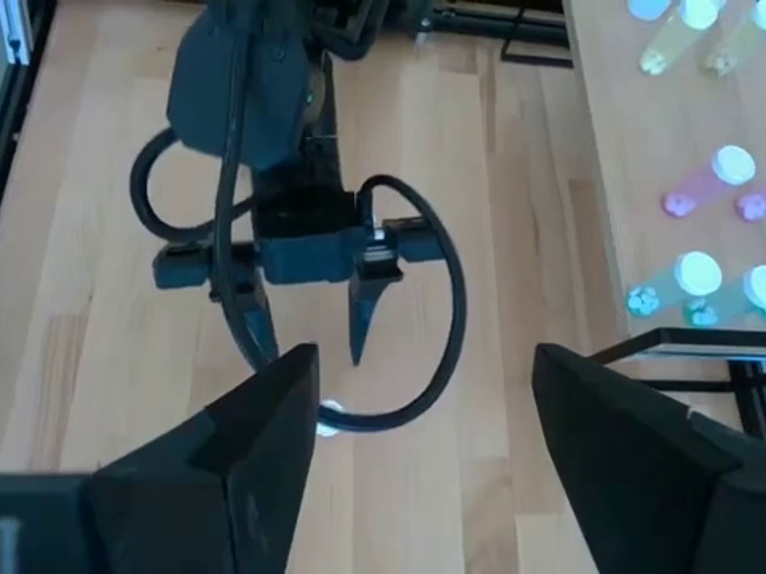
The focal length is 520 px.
how wide is the white cap at column 698, row 270, more than 0.047 m? True or false? -> false
how far is it the white cap at column 698, row 270 to the white bottle at column 669, row 50 -> around 0.223 m
Say which is more distant from the camera: the white bottle at column 669, row 50 or the white cap at column 698, row 270. -> the white bottle
